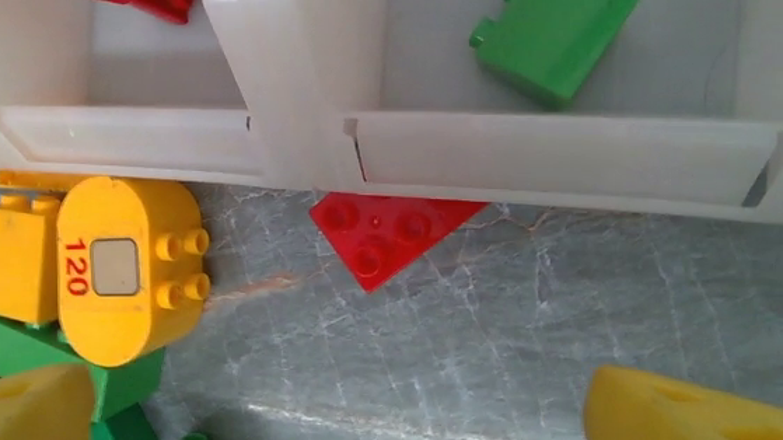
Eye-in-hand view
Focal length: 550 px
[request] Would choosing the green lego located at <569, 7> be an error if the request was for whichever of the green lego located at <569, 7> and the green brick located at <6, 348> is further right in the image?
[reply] no
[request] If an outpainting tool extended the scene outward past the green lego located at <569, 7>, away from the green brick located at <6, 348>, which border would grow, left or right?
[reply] right
